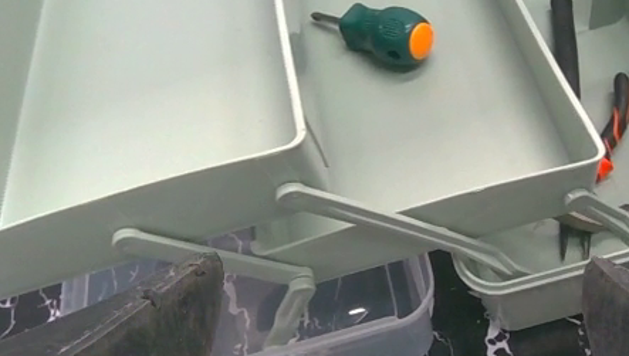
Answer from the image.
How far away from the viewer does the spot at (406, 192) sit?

33.0 cm.

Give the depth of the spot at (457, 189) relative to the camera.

32.1 cm.

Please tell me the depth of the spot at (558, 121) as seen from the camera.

30.7 cm.

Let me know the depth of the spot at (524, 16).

32.1 cm.

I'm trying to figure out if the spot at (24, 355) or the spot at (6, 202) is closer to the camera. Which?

The spot at (24, 355).

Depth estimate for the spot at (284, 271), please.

29.3 cm.

